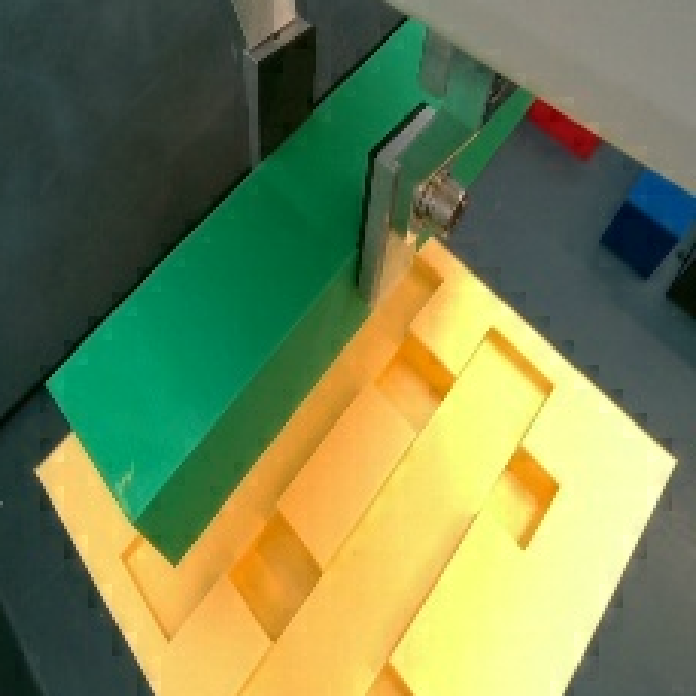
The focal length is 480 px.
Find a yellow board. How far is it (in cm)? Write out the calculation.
Position in the image: (454, 512)
Edge pixels: (141, 661), (612, 407)
Apparent size = √((612 − 141)² + (661 − 407)²) = 535 px
Physical size ≈ 24.8 cm
Distance from the camera = focal length × physical size / apparent size = 480 × 24.8 / 535 = 22.3 cm
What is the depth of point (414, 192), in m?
0.10
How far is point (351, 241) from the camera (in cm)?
12.9
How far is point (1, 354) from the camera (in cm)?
30.5
